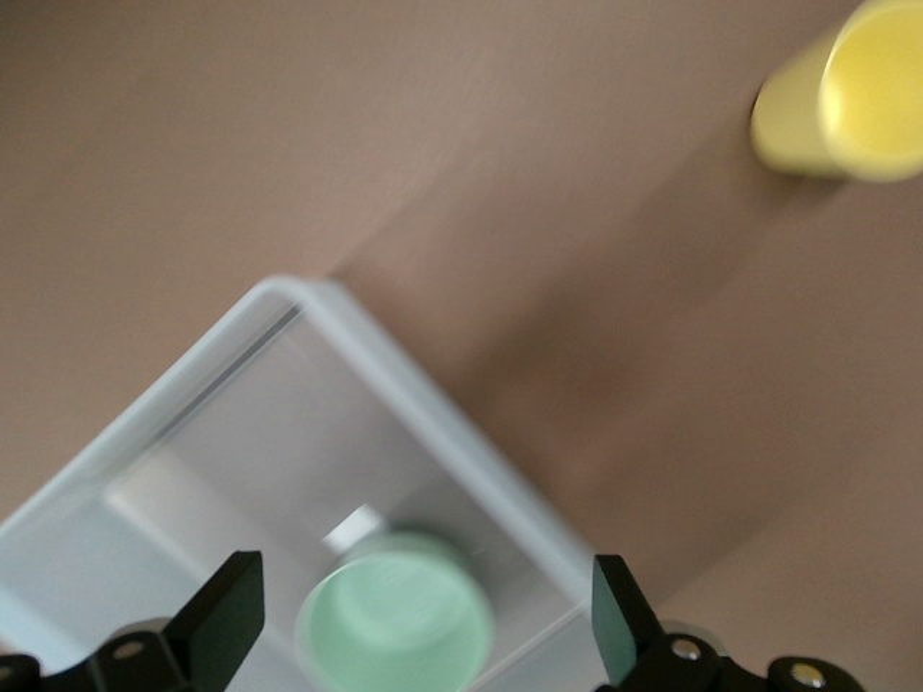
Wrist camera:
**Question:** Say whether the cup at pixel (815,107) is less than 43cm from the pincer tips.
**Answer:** Yes

